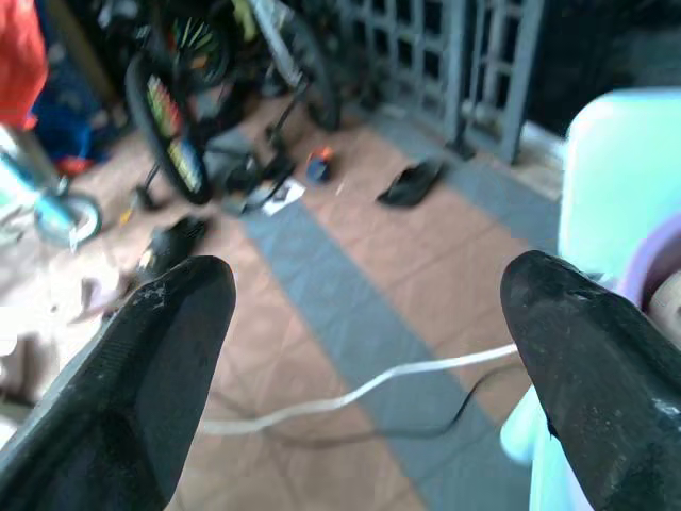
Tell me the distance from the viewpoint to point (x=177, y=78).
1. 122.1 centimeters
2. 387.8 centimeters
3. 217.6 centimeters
1.
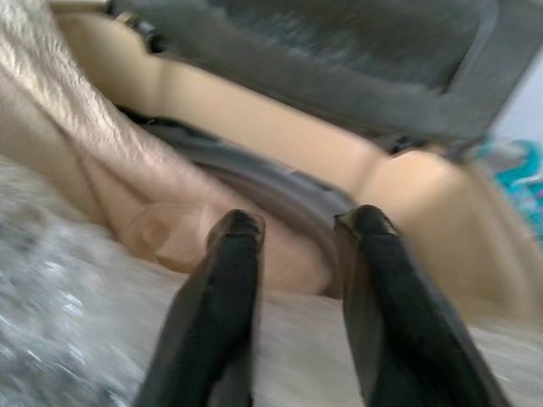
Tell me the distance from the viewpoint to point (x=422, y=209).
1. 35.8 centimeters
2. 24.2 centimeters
1.
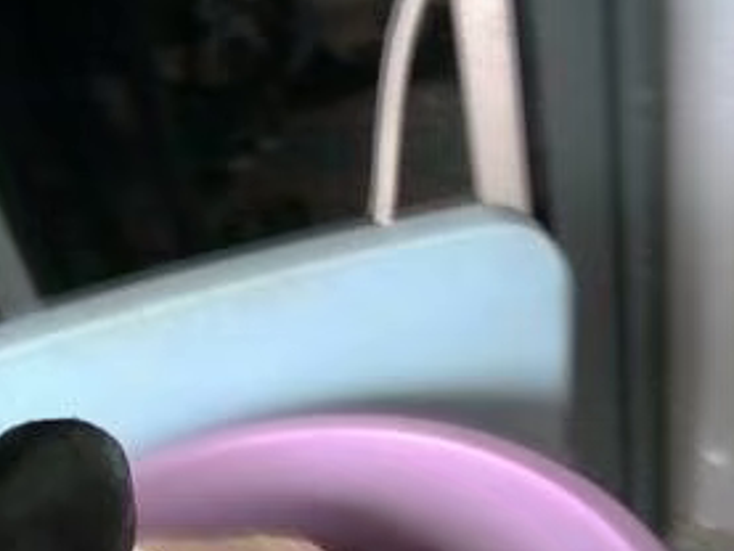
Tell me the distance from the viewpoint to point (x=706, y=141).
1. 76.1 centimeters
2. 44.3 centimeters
1.
